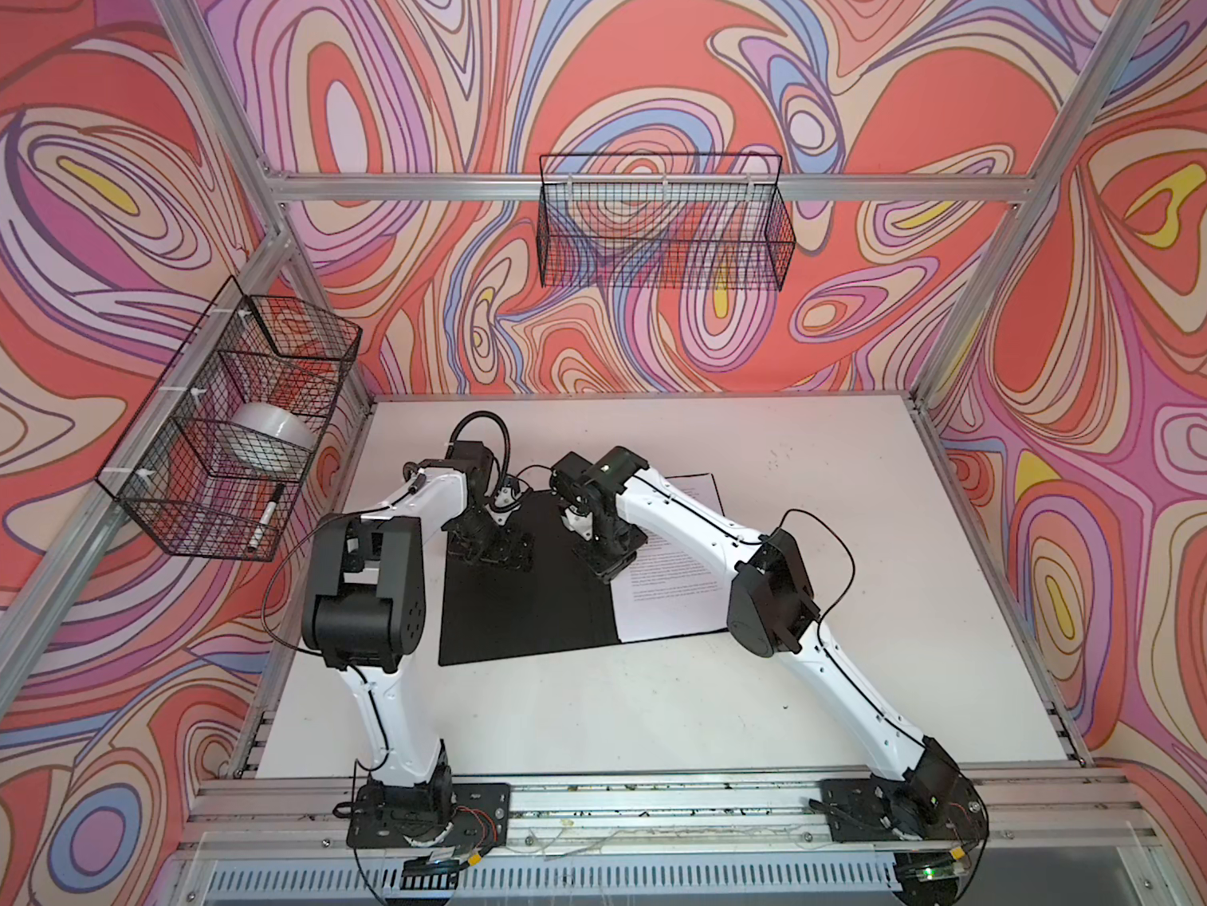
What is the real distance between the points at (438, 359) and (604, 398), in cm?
35.4
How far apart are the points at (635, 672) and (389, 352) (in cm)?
78.9
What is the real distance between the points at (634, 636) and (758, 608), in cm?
33.1
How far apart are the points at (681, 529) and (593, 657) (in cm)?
32.8
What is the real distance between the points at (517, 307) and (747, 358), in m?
0.48
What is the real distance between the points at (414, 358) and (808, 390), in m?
0.84
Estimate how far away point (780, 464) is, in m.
1.13
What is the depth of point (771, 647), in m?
0.64
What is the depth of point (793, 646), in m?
0.65
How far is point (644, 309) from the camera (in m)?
1.14
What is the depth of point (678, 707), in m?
0.85
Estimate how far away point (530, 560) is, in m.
0.94
